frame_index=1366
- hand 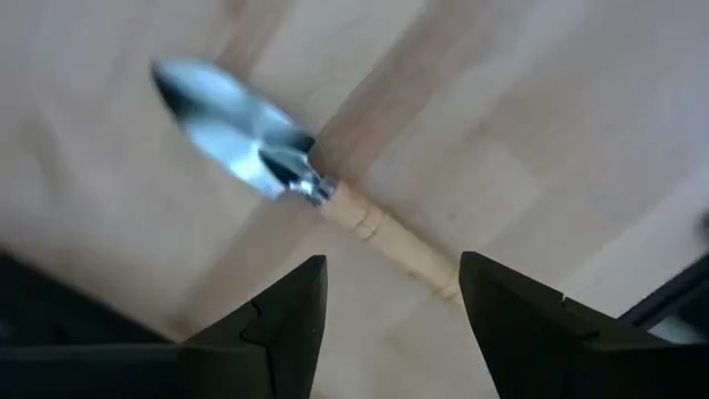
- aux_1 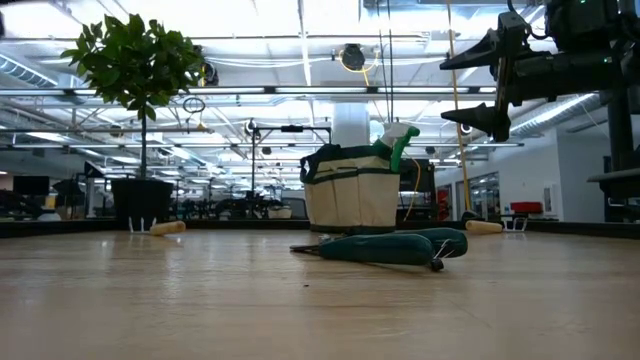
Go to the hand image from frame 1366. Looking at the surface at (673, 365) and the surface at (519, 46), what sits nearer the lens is the surface at (673, 365).
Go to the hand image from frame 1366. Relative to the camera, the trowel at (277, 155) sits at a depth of 6.0 inches.
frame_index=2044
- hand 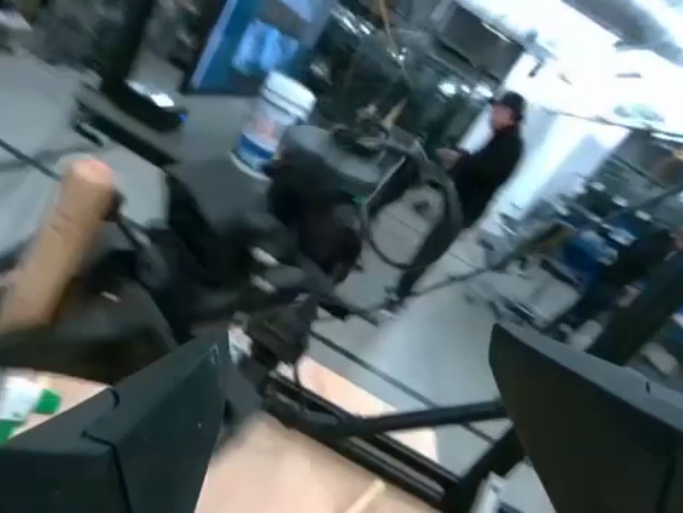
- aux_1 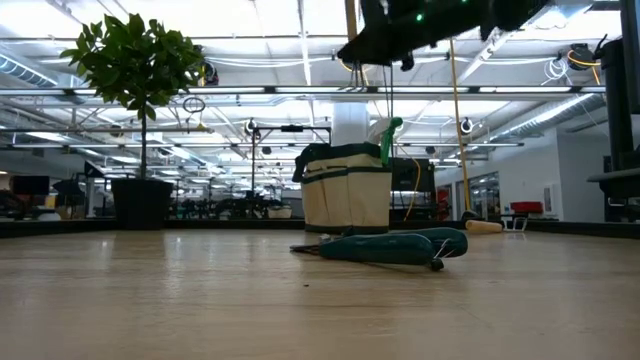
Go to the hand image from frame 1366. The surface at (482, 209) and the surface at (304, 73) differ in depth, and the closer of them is the surface at (304, 73).
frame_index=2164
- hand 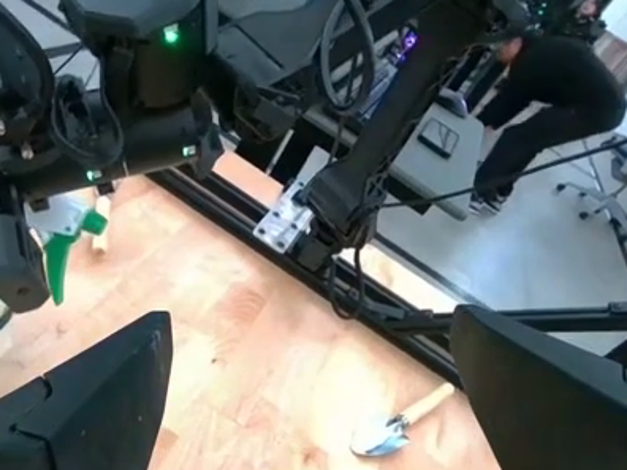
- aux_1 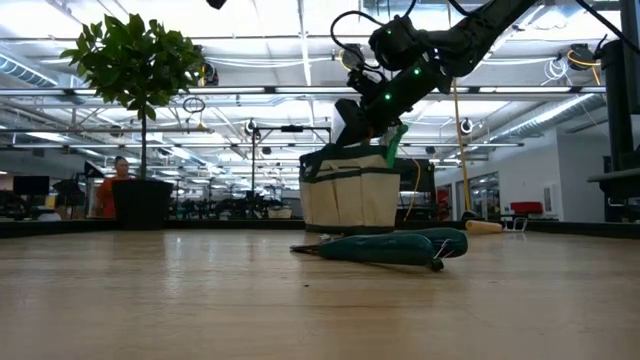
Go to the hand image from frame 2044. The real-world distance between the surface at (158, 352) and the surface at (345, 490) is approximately 19.3 inches.
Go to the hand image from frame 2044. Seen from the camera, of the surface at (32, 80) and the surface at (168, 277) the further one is the surface at (32, 80).
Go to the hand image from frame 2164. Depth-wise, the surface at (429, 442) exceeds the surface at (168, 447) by 6.5 inches.
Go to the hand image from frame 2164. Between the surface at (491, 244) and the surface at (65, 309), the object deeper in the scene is the surface at (491, 244).
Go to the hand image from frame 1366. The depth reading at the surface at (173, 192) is 6.3 inches.
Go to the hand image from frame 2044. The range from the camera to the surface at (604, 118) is 172.9 inches.
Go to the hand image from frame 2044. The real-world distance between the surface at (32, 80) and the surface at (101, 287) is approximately 153.8 inches.
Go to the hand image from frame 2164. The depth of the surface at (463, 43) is 17.8 inches.
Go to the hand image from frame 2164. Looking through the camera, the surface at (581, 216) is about 183.9 inches away.
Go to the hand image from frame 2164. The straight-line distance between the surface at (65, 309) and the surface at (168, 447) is 6.5 inches.
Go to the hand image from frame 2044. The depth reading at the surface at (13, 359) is 7.4 inches.
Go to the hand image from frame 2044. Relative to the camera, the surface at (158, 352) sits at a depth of 8.7 inches.
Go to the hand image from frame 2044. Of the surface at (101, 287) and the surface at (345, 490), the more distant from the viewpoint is the surface at (345, 490).
